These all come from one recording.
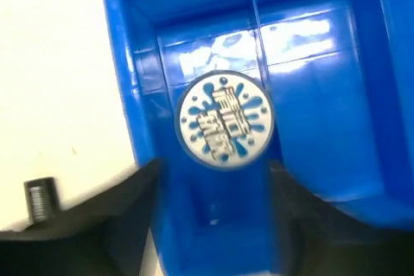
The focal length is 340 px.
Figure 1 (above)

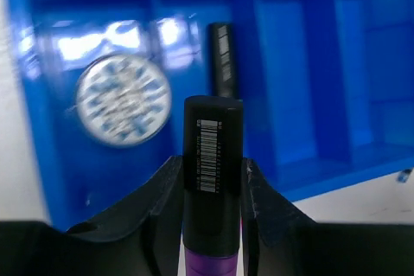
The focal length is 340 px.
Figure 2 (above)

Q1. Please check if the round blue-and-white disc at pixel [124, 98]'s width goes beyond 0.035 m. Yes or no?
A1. Yes.

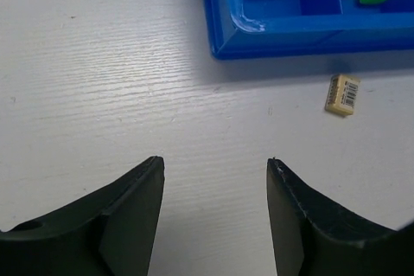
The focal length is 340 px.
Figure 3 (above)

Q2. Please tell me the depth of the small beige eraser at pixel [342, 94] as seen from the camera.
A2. 0.295 m.

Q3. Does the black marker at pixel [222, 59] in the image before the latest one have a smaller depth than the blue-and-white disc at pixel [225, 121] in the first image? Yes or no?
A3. No.

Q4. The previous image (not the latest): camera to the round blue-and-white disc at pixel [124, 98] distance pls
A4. 0.228 m.

